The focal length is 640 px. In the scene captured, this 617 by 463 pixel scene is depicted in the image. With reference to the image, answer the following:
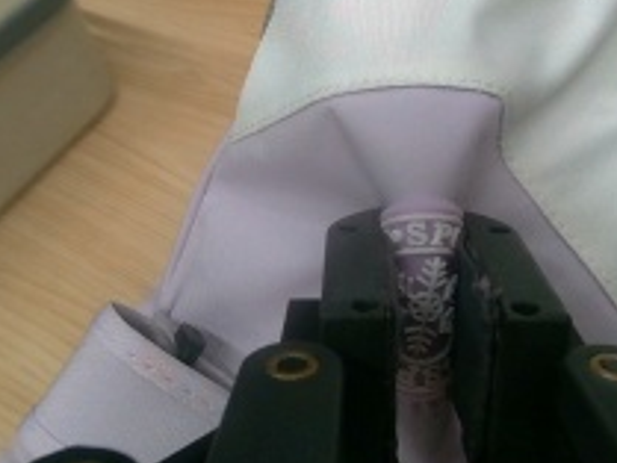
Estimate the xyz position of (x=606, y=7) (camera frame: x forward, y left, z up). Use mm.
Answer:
(92, -44, 33)

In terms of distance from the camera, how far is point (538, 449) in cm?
7.4

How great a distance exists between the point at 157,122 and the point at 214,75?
4.7cm

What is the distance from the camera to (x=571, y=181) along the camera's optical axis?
9.9 centimetres

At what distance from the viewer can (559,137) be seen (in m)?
0.098

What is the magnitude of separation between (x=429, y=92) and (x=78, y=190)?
1.024 ft

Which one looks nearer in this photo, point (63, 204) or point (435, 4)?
point (435, 4)

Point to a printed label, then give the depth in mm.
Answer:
(423, 308), 88 mm

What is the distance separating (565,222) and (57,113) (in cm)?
32.3

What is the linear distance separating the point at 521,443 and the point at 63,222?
1.050ft

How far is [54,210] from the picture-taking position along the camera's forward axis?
35.8 cm

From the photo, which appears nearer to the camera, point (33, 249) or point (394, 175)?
point (394, 175)

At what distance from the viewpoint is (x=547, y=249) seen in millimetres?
101

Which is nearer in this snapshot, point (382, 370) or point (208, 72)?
point (382, 370)

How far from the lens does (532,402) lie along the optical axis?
72 mm

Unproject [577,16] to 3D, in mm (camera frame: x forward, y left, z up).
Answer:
(92, -40, 32)

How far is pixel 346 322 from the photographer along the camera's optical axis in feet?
0.226

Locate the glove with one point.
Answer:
(556,63)

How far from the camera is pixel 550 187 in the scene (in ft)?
0.327
